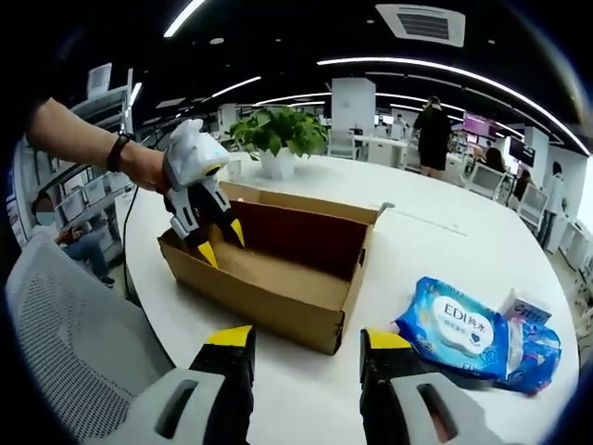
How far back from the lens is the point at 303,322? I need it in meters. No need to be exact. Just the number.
0.18

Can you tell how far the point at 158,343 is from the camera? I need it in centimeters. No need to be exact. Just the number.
19

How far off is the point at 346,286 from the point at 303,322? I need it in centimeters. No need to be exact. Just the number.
12

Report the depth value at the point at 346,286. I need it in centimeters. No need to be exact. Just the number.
28

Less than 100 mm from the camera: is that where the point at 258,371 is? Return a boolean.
false

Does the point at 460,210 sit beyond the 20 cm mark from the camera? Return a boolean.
true

